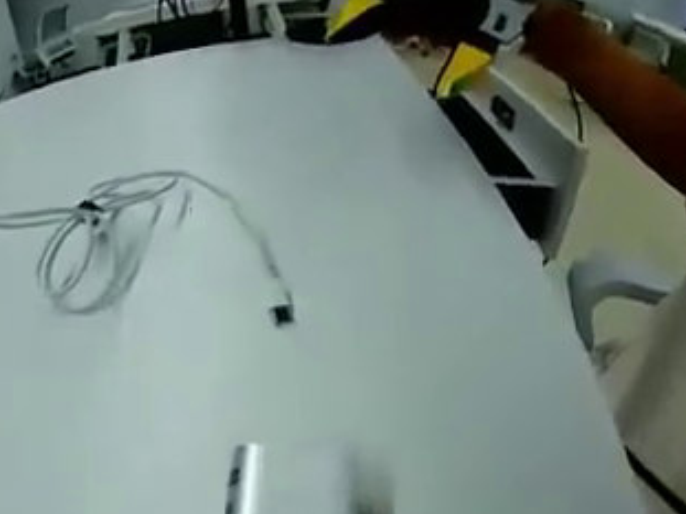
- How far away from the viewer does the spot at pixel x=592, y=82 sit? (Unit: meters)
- The spot at pixel x=592, y=82 sits about 0.350 m away.
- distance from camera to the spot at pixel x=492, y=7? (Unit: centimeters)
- Maybe 28.4 cm.
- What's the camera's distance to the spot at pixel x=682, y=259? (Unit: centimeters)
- Maybe 148.2 cm.
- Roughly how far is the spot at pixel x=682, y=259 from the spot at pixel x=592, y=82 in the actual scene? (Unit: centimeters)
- 159.1 cm
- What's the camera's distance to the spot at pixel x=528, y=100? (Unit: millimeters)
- 532 mm from the camera.
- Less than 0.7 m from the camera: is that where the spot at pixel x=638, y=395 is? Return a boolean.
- True
